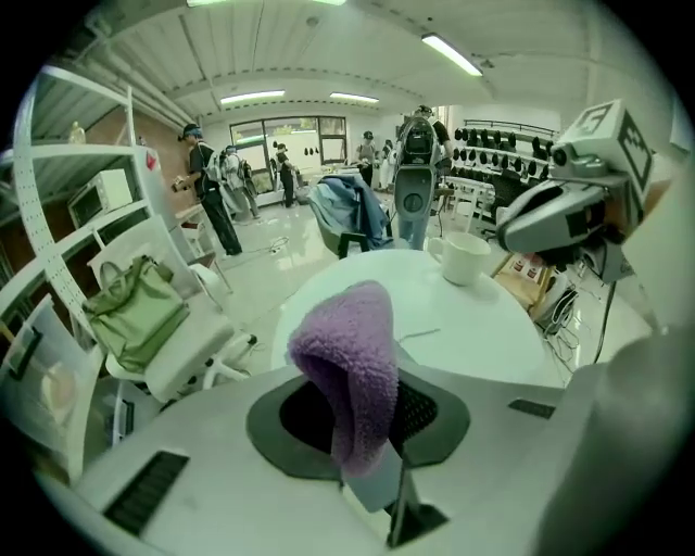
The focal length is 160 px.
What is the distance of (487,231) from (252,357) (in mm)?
3368

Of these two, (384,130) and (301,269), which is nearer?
(301,269)

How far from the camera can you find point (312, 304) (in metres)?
0.312

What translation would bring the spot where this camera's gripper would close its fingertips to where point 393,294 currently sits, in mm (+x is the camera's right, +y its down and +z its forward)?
(78, -18, 212)

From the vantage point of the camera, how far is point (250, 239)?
7.854 feet

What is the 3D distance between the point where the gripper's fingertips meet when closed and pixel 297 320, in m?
0.203

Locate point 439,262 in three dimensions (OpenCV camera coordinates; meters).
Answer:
(0.219, -0.037, 0.376)

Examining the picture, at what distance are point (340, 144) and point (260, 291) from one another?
17.647ft

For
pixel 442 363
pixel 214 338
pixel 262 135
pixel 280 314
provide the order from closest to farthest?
1. pixel 442 363
2. pixel 214 338
3. pixel 280 314
4. pixel 262 135

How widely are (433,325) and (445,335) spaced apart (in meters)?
0.026

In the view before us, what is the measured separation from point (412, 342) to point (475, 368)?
0.104m

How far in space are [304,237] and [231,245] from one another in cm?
102.8

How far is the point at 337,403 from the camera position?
0.069m

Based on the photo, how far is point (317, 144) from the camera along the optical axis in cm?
417.8

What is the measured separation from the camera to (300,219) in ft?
9.876

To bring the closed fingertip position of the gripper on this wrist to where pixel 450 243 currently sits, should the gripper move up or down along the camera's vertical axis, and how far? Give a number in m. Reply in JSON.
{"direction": "up", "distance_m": 0.123}

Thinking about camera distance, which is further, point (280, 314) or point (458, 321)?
point (280, 314)

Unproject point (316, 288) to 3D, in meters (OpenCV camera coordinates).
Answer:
(-0.074, 0.024, 0.350)

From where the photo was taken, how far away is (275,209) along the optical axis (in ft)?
13.078

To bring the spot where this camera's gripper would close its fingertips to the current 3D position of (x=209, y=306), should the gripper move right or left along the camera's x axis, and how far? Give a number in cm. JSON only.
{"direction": "left", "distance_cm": 68.1}

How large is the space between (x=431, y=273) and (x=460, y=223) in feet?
10.027

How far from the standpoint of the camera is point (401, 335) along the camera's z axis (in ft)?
0.813

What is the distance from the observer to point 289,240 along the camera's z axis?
2250 mm

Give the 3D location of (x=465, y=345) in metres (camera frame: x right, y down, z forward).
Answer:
(0.182, 0.109, 0.218)

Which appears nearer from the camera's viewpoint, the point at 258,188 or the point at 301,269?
the point at 301,269

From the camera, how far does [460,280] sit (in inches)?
12.57

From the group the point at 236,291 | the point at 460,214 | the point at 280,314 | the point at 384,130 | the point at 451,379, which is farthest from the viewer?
the point at 384,130
